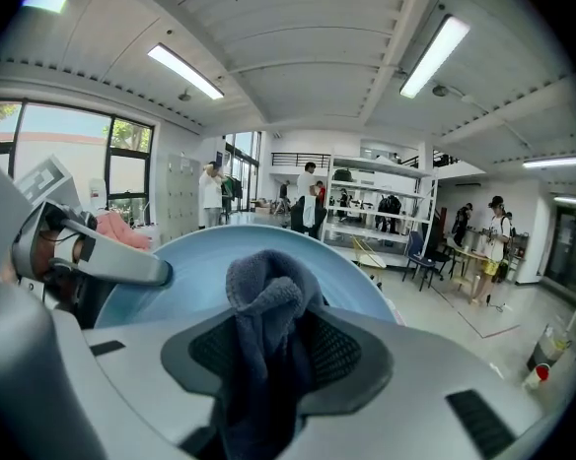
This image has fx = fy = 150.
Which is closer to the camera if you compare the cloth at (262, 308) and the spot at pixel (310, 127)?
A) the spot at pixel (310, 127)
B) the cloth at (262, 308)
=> B
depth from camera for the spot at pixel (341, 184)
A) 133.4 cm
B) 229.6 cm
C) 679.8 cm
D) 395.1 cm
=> B
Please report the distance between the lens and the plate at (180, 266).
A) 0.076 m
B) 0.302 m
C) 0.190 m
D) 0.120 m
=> D
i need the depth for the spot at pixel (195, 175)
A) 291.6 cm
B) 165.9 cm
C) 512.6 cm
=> A
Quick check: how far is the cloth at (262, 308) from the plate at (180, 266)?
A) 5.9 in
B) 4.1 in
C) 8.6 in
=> B
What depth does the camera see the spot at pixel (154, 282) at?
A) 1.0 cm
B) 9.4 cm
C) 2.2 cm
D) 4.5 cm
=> B
